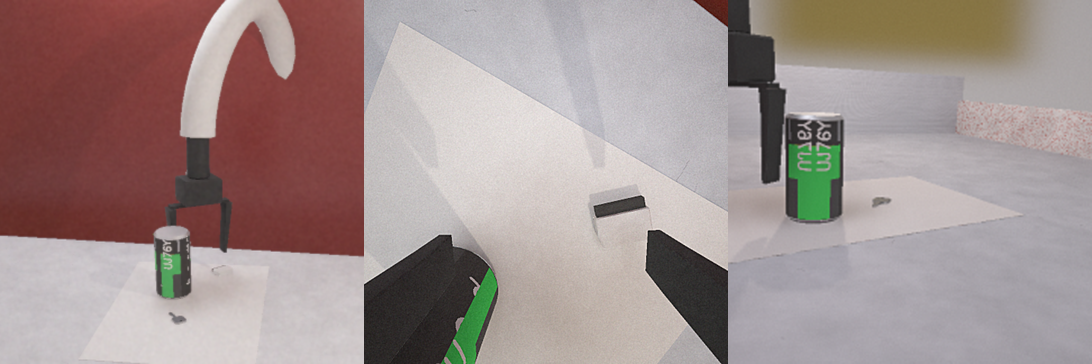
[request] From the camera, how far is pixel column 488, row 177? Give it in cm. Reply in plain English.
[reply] Roughly 14.9 cm from the viewpoint.
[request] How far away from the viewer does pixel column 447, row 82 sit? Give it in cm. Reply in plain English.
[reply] The depth is 13.9 cm.
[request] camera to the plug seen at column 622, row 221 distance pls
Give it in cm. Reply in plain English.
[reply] Roughly 14.2 cm.
